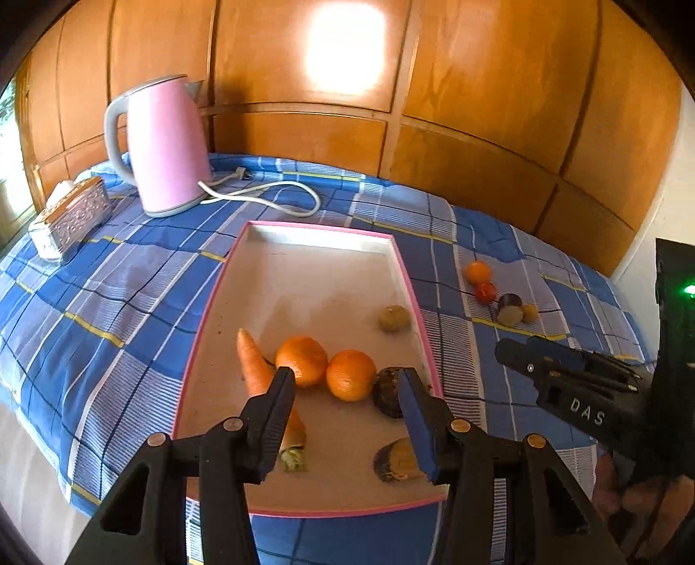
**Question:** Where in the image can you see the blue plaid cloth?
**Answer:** [130, 287]

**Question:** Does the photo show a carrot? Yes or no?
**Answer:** yes

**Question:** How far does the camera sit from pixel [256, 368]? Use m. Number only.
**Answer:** 0.184

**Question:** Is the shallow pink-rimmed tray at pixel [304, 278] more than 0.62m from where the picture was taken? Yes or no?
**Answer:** no

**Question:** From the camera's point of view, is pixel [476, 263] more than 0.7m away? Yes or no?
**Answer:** no

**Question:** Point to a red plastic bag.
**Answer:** not found

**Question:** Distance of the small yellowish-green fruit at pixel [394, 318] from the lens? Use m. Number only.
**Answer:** 0.249

